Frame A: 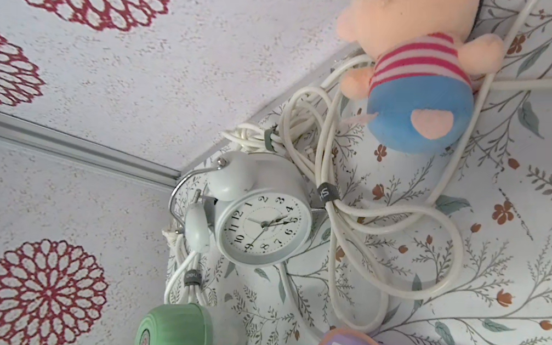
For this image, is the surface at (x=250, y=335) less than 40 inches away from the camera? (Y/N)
Y.
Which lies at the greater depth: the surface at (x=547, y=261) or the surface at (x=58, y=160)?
The surface at (x=58, y=160).
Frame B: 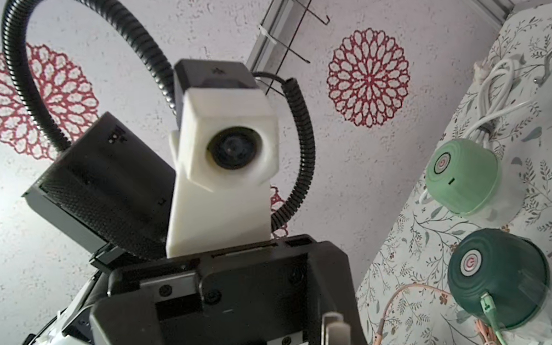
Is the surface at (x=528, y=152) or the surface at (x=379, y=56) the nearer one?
The surface at (x=528, y=152).
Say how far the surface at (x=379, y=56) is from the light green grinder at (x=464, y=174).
14.6 inches.
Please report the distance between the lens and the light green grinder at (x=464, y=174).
16.3 inches.
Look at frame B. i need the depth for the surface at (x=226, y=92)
5.7 inches.
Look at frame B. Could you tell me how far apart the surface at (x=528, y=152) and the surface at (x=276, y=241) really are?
17.8 inches.
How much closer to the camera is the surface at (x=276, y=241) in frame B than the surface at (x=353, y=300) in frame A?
6.6 inches.
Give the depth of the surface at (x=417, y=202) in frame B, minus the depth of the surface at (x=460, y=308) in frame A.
16.0 inches.
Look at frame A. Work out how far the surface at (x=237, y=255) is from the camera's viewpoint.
16.0 inches.
